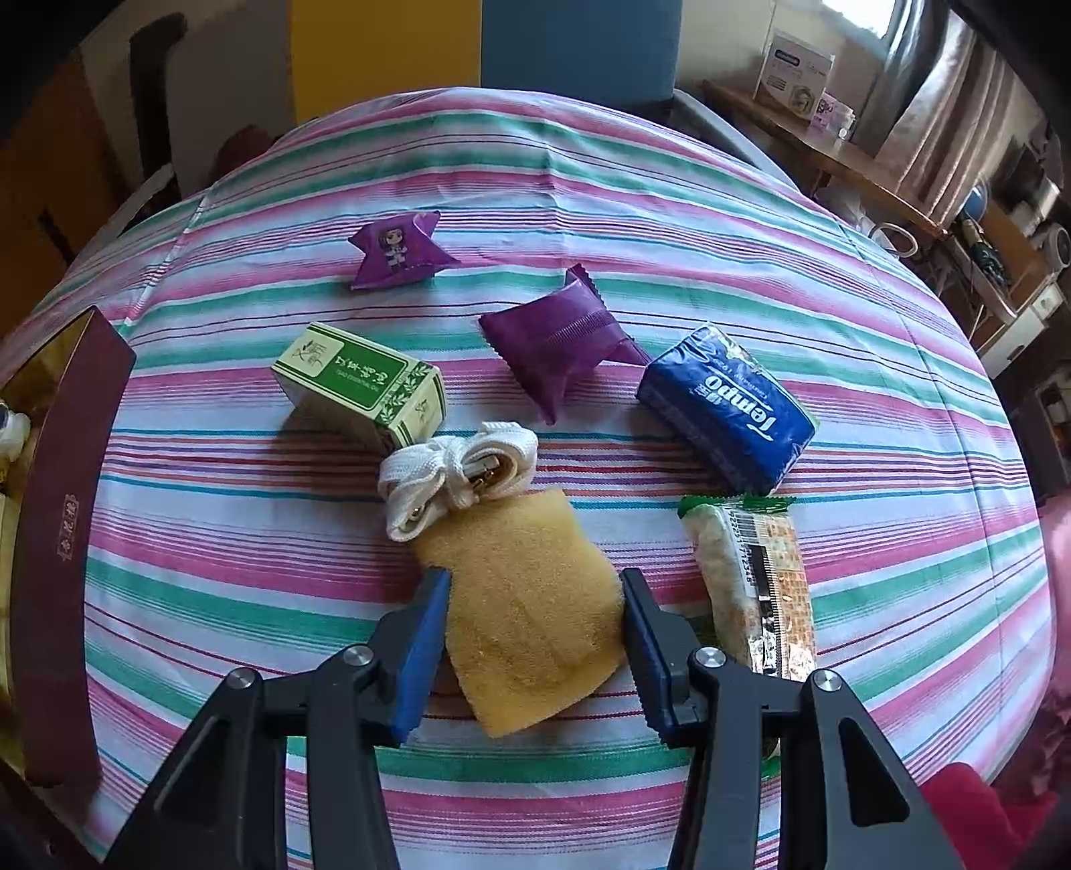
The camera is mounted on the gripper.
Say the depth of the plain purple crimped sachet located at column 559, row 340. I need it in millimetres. around 156 millimetres
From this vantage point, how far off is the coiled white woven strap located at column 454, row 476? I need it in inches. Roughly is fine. around 5 inches
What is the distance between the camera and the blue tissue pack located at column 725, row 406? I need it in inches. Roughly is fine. around 6 inches
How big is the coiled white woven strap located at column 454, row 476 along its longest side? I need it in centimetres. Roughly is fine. around 5 centimetres
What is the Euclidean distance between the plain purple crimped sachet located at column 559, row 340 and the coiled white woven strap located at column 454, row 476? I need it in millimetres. around 73 millimetres
